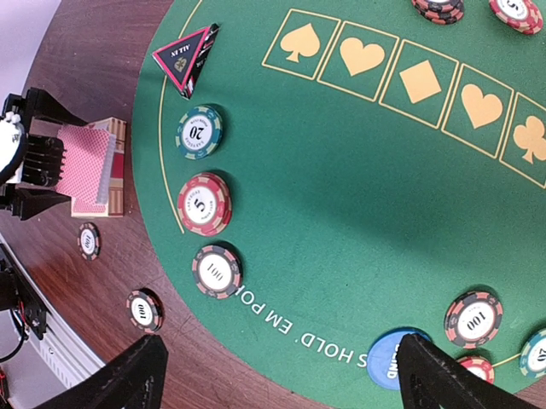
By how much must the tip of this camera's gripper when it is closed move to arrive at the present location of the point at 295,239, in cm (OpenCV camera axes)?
(1.1, -3.0, 9.9)

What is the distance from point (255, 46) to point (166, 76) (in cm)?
8.6

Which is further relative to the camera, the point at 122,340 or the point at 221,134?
the point at 122,340

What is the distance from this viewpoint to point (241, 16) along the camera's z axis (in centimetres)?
20.7

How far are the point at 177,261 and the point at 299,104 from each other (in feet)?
0.499

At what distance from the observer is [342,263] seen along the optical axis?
0.181m

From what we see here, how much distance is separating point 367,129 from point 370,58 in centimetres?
5.2

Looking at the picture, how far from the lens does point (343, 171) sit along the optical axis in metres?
0.182

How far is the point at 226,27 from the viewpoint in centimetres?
21.1

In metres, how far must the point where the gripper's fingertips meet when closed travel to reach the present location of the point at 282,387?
0.136

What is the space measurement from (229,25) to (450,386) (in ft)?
0.870

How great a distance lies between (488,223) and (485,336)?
0.248 ft

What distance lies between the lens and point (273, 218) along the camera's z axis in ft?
0.643

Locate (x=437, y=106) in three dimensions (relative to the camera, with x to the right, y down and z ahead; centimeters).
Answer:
(10.5, -6.3, 16.3)

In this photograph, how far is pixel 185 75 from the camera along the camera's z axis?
209mm

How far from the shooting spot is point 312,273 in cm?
18.7

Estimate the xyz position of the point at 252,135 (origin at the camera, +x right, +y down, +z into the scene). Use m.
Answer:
(-0.017, -0.047, 0.201)

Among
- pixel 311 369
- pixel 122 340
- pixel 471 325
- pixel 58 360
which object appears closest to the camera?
pixel 471 325

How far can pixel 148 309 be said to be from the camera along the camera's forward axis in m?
0.226

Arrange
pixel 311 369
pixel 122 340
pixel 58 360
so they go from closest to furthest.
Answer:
pixel 311 369, pixel 122 340, pixel 58 360

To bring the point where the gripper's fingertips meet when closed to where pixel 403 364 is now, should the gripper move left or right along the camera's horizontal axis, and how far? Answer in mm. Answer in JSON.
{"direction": "right", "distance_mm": 46}

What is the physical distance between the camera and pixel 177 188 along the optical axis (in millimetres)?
221

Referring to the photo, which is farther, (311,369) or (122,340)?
(122,340)

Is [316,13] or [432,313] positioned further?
[316,13]

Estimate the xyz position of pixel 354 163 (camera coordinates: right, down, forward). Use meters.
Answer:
(0.049, -0.025, 0.180)

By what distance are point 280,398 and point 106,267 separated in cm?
20.5

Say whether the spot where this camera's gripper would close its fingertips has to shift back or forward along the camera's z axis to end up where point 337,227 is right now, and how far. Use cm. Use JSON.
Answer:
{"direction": "forward", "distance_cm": 9.1}
